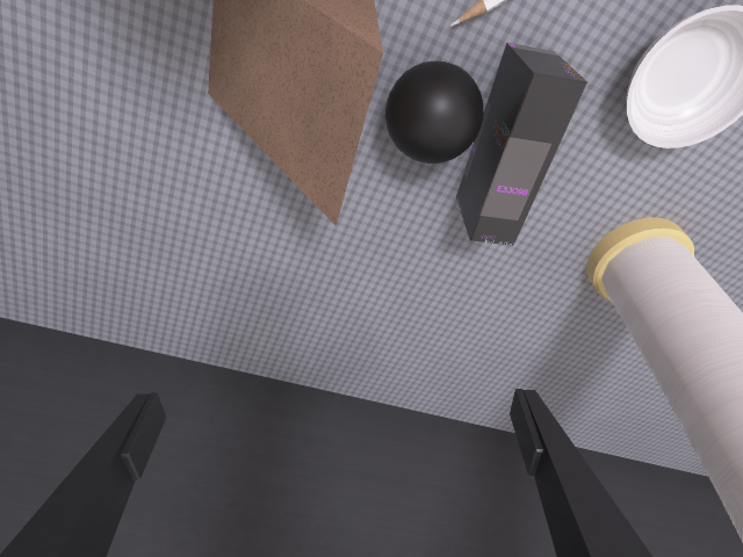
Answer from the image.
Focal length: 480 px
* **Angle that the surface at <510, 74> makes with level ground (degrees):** 90°
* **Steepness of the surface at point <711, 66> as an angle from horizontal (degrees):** 1°
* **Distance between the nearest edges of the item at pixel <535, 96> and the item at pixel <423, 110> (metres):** 0.012 m
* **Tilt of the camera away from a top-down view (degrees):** 41°
